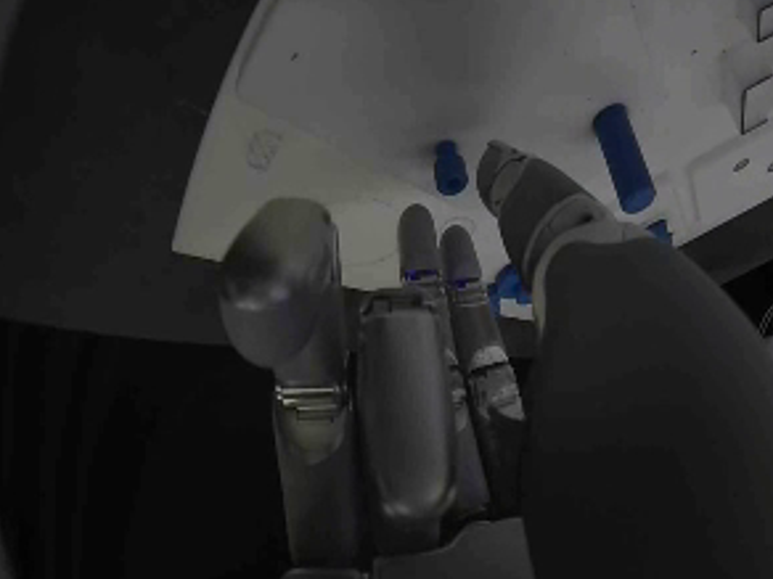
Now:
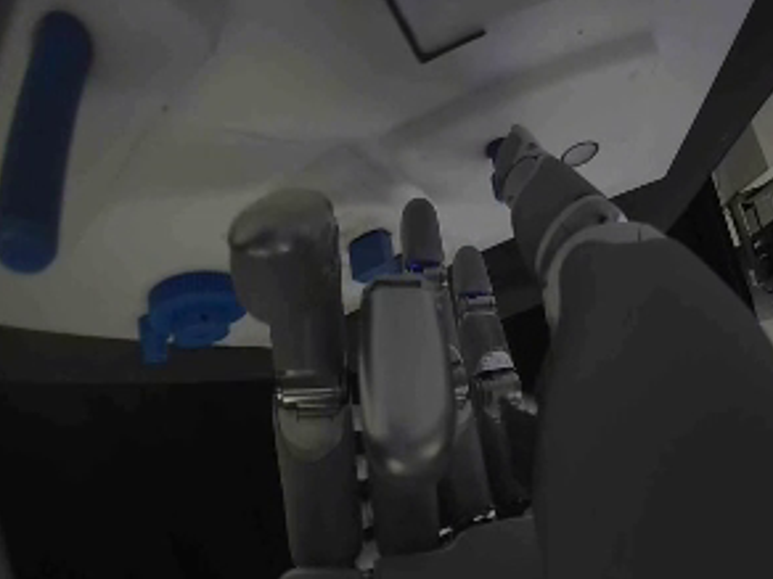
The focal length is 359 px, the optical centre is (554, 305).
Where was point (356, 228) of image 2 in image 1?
[651, 220]
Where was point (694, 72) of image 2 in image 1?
out of view
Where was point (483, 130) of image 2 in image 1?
[736, 158]
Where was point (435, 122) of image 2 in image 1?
[716, 156]
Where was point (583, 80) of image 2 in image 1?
out of view
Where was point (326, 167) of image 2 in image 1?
[658, 183]
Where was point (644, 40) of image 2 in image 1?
out of view
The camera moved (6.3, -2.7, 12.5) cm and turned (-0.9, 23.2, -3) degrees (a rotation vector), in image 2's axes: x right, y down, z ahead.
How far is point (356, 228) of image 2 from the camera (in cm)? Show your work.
In image 1: (651, 220)
Lens distortion: too large to triangulate
Depth ≈ 16.1 cm
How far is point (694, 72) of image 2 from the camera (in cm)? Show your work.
In image 1: out of view, so can't triangulate
Depth ≈ 16.1 cm
